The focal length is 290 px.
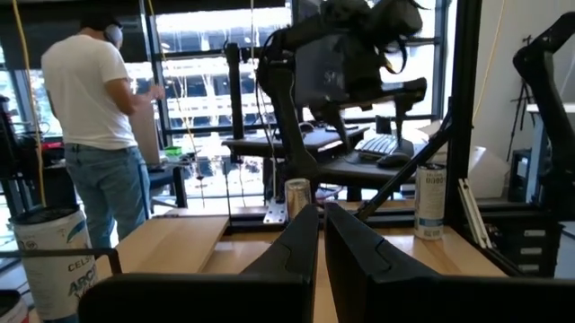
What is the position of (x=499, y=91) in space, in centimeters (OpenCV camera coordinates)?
(208.9, -73.3, 286.6)

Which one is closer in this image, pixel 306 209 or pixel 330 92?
pixel 306 209

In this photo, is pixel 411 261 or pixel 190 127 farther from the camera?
pixel 190 127

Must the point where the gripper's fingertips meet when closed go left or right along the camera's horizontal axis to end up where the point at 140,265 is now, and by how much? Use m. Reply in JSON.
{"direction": "left", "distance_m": 0.260}

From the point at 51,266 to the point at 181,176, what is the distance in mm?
2028

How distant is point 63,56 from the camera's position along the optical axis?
50.81 inches

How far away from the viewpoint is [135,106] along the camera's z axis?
1422 millimetres

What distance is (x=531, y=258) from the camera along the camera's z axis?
0.658 meters

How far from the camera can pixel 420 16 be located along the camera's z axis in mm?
418

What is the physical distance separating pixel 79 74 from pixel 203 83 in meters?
1.820

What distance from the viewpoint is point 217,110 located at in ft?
10.273

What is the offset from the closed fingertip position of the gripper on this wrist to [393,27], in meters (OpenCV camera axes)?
(0.142, -0.222, 0.318)

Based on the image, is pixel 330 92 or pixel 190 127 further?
pixel 190 127

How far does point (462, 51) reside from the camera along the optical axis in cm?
56.5

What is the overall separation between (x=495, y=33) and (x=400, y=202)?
2898 millimetres

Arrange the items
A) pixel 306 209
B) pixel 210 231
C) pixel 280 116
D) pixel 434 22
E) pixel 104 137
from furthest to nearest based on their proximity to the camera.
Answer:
pixel 434 22, pixel 104 137, pixel 280 116, pixel 210 231, pixel 306 209

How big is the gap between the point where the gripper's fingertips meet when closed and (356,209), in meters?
0.657

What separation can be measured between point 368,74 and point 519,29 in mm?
3278

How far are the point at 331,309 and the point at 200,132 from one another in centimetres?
299.4

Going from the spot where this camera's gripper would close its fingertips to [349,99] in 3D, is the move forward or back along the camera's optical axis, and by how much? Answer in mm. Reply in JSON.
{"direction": "forward", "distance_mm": 353}

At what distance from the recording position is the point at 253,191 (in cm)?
303.8

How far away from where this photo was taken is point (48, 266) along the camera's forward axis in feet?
0.935

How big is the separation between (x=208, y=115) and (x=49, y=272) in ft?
9.814

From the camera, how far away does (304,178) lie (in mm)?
650

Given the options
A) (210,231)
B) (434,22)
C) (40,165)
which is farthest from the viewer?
(434,22)

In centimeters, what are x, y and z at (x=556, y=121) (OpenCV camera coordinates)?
(57.7, -9.3, 62.4)

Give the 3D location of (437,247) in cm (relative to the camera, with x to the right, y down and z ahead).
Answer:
(29.4, 16.6, 57.9)
